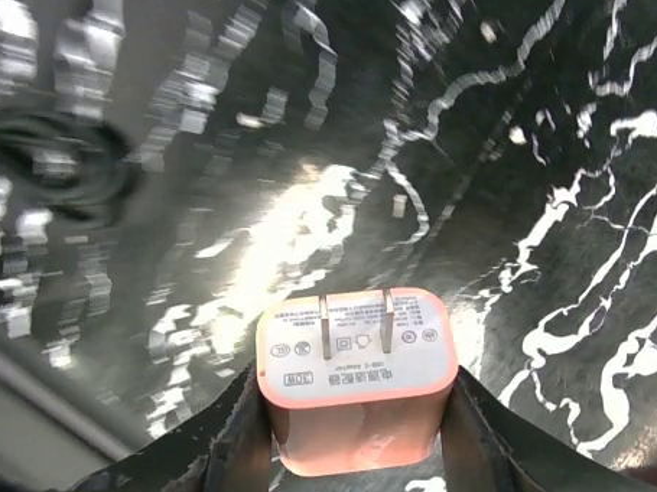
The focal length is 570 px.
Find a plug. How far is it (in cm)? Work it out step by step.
Pixel: (355, 367)
Edges: (262, 392), (457, 369)
Apparent size = sqrt((457 - 262)^2 + (392 - 369)^2) = 196 px
Actual size: about 4.0 cm
Depth = focal length * actual size / apparent size = 570 * 4.0 / 196 = 11.6 cm
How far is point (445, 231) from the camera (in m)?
0.28
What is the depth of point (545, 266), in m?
0.27
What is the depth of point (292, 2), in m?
0.28
